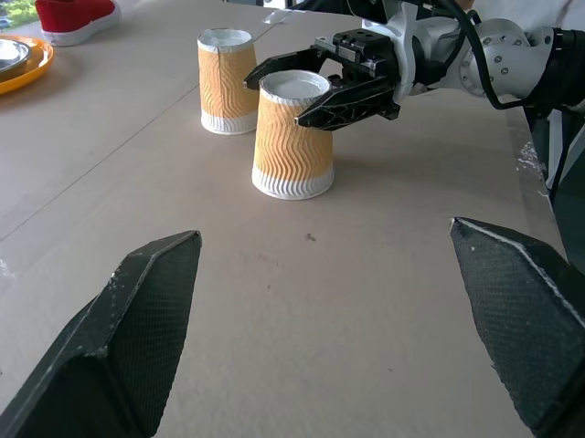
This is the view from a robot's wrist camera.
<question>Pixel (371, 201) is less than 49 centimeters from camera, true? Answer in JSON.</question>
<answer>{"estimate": true}</answer>
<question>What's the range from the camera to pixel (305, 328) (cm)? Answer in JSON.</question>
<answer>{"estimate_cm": 21.3}</answer>
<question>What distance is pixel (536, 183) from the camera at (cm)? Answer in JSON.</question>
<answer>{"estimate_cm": 31.8}</answer>
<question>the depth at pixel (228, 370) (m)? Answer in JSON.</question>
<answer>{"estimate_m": 0.193}</answer>
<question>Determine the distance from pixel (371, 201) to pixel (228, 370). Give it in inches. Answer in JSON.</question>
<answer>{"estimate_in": 6.9}</answer>
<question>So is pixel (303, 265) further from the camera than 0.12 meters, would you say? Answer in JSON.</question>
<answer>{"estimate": true}</answer>
